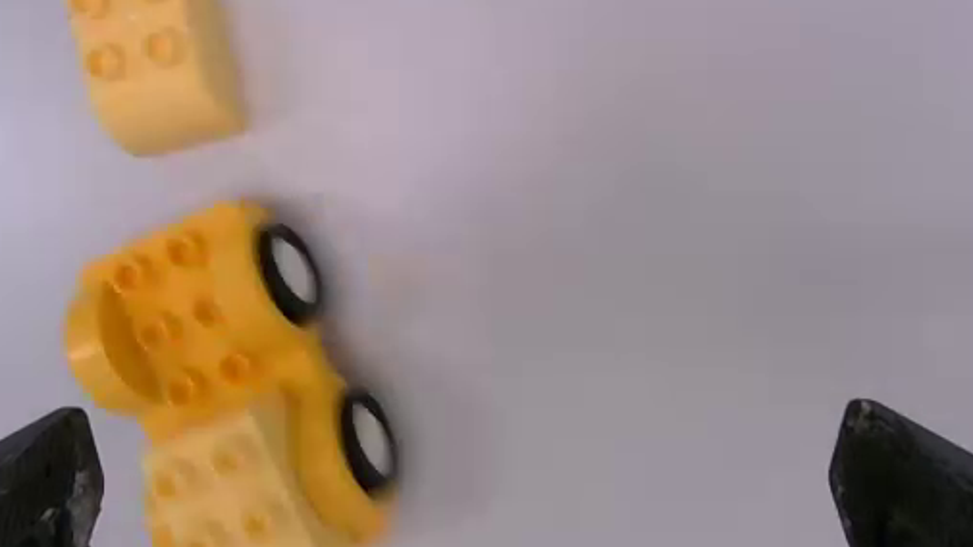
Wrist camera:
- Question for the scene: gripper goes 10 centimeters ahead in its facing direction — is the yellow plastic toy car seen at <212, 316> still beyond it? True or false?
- False
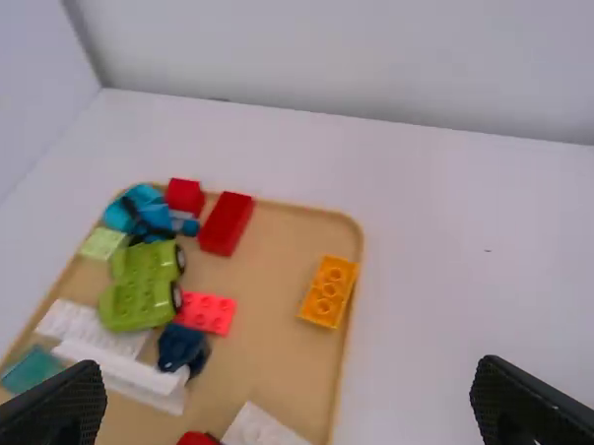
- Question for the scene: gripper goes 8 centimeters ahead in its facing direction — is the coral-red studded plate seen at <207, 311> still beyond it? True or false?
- True
